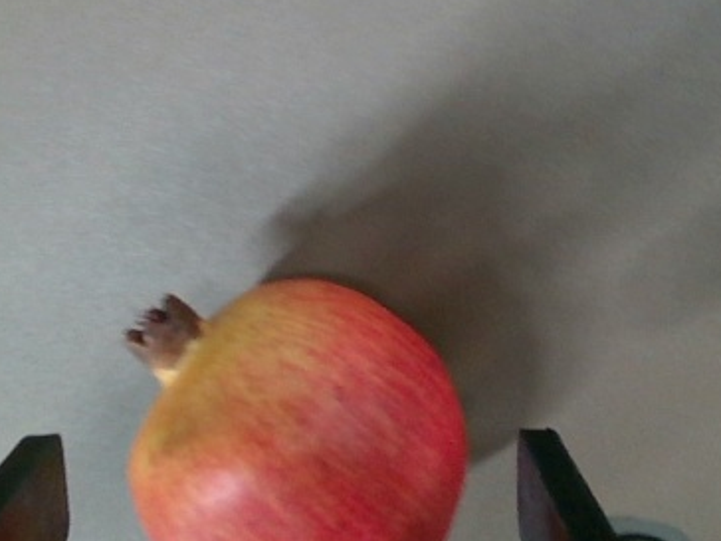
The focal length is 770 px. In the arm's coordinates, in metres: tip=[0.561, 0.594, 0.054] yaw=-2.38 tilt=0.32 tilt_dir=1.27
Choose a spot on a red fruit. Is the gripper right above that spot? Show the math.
Red fruit: pixel (296, 466)
Going straight down, the gripper lands at: (293, 446)
Offset right in the picture ≈ 0.005 m
Offset up in the picture ≈ 0.007 m, ignoring height (the point only appears below the landing spot because of the viewpoint)
Picture right, in the arm's axes = (cos(yaw), sin(yaw)) = (cos(-2.38), sin(-2.38)) = (-0.724, -0.690)
Picture up, in the arm's axes = (-sin(yaw), cos(yaw)) = (0.690, -0.724)
Move = offset right × picture right + offset up × picture up = 0.005 × (-0.724, -0.690) + 0.007 × (0.690, -0.724) = (0.001, -0.009) m
New position = tip + move = (0.561, 0.594) + (0.001, -0.009) = (0.562, 0.585) m
Length of the move = √(0.001² + (-0.009)²) = 0.009 m
Lined up (within 0.02 m)? 0.009 < 0.02, so yes
